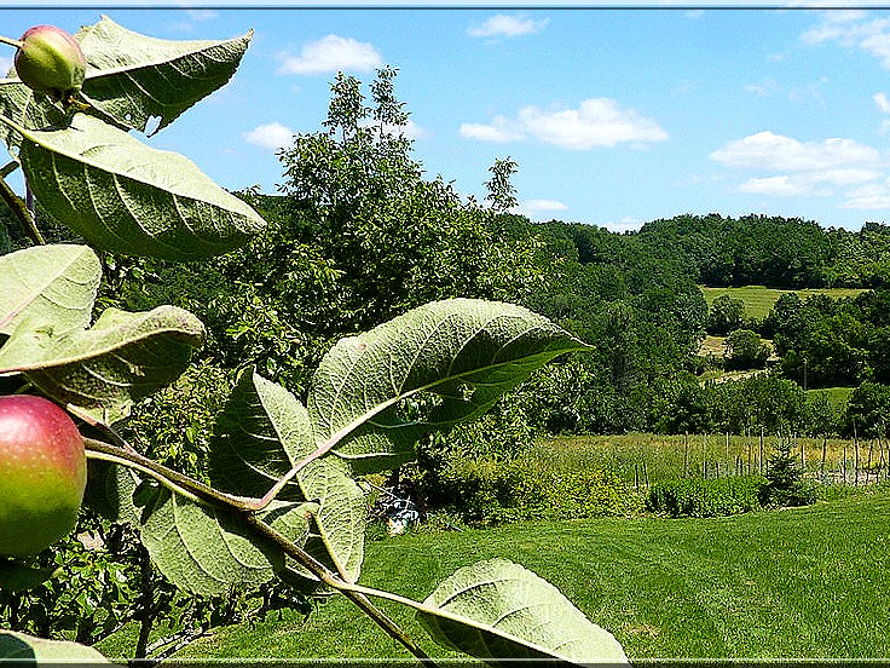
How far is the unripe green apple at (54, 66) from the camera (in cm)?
32.6
